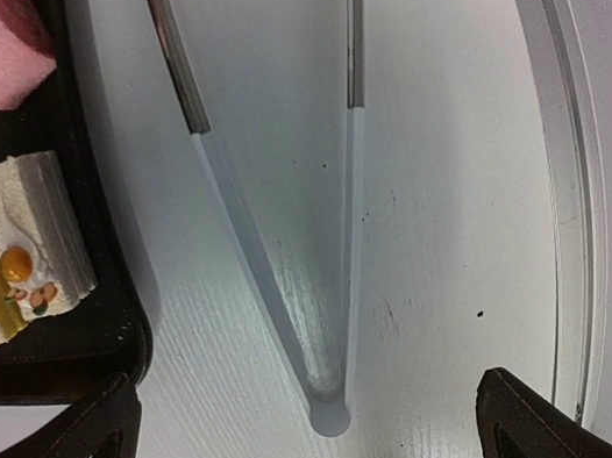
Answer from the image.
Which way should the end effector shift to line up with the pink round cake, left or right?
Left.
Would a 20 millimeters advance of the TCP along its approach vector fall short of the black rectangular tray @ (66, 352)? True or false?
True.
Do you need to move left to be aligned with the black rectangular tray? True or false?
True.
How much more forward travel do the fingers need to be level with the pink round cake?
68 millimeters.
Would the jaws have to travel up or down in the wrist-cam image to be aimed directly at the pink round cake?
Up.
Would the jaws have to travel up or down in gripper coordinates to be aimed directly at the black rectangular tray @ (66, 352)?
Down.
